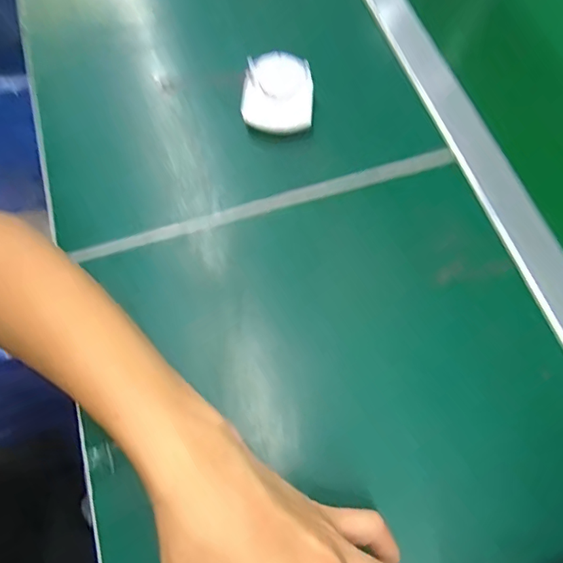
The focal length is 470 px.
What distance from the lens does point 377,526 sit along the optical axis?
25.5 centimetres

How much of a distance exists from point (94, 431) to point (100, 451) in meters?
0.014

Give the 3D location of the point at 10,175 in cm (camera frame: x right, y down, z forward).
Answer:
(-44.9, -17.7, 78.5)

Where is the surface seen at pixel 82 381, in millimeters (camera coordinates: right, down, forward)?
(-114, 57, 270)

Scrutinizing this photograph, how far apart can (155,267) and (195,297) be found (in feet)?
0.133

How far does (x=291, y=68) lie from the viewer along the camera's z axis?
1.401 ft

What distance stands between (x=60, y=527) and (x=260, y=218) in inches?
11.09

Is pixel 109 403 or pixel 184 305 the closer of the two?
pixel 109 403

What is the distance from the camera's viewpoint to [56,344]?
275 millimetres

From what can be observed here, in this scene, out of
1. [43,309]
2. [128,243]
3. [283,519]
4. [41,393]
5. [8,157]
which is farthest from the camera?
[8,157]

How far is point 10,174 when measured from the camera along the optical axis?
2.571 feet

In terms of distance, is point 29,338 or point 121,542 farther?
point 121,542

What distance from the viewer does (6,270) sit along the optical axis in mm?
282

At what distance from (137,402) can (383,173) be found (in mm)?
272

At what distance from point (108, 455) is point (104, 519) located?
39 mm

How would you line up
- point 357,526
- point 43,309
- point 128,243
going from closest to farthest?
1. point 357,526
2. point 43,309
3. point 128,243

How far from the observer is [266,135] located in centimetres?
42.9

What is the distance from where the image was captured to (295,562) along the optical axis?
0.208 m

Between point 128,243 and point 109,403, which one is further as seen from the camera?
point 128,243

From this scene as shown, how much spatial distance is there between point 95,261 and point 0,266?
0.330 ft

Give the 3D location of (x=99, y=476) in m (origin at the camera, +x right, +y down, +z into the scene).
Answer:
(-0.121, 0.130, 0.315)

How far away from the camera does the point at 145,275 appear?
387 millimetres

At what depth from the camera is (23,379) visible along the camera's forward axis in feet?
1.669
